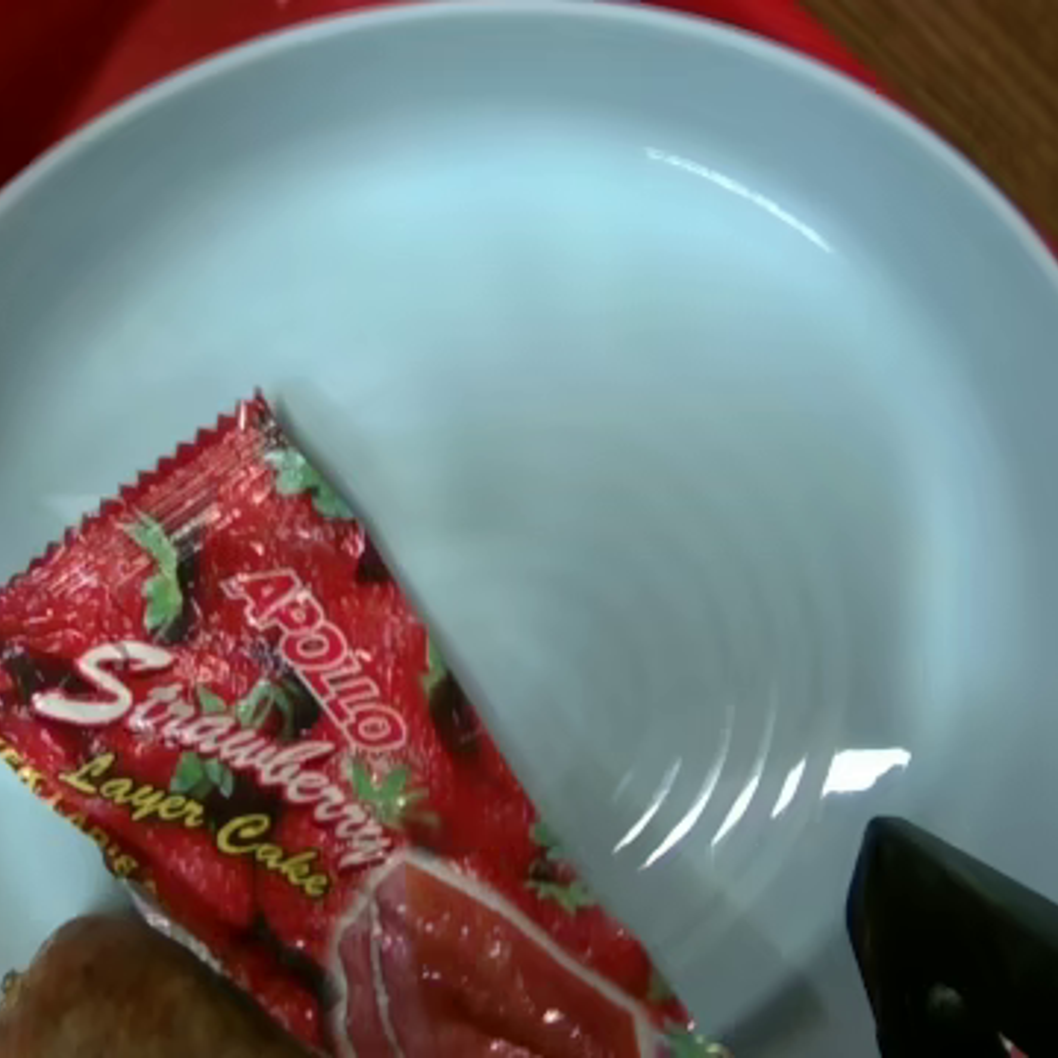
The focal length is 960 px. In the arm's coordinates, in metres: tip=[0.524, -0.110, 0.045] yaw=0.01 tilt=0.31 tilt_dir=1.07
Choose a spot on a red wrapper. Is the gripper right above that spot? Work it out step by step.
Red wrapper: pixel (201, 677)
Spot straight below the gripper: (364, 743)
Offset right in the image ~ -0.021 m
Offset up in the image ~ 0.010 m
Image right, in the arm's axes = (cos(yaw), sin(yaw)) = (cos(0.01), sin(0.01)) = (1.000, 0.010)
Image up, in the arm's axes = (-sin(yaw), cos(yaw)) = (-0.010, 1.000)
Move = offset right * image right + offset up * image up = -0.021 * (1.000, 0.010) + 0.010 * (-0.010, 1.000) = (-0.021, 0.010) m
Goal = tip + move = (0.524, -0.110) + (-0.021, 0.010) = (0.503, -0.100) m
Distance to move = sqrt((-0.021)**2 + 0.010**2) = 0.023 m
Lined up (within 0.02 m)? 0.023 >= 0.02, so no
